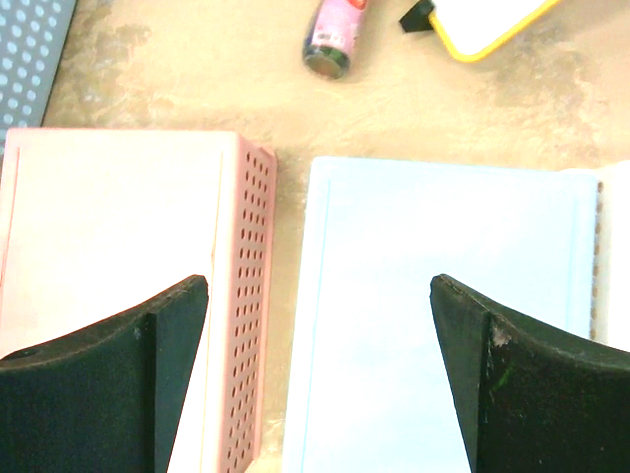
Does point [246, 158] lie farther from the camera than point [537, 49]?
nope

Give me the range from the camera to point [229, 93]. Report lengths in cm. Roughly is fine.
37

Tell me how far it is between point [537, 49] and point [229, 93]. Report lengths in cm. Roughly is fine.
29

